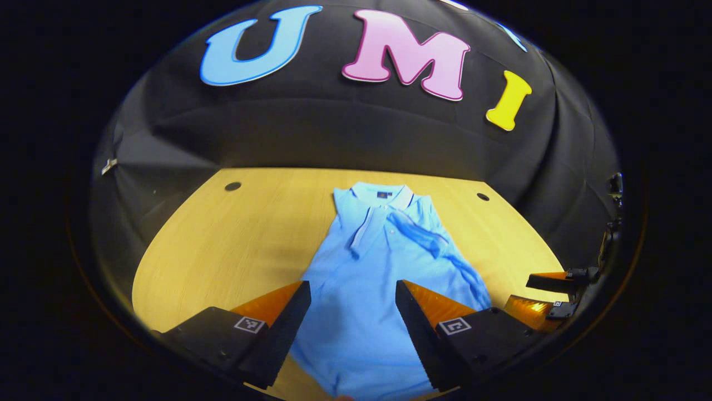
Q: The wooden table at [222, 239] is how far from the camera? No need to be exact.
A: The depth is 10 inches.
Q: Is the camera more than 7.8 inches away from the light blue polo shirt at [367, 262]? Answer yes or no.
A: Yes.
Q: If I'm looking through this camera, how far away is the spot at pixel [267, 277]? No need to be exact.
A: It's 9 inches away.
